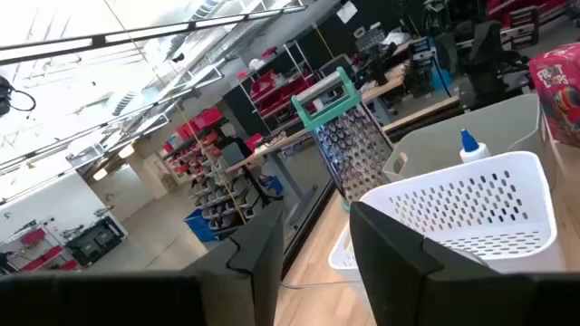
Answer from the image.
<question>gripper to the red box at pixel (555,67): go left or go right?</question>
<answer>right</answer>
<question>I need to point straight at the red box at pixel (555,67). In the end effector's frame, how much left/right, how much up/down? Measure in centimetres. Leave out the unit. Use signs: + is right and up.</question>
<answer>(30.5, 4.7)</answer>
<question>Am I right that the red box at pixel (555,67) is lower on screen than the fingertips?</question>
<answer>no</answer>
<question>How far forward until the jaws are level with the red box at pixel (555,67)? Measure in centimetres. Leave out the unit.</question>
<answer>27.4</answer>
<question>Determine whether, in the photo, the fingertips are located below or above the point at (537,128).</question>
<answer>below</answer>
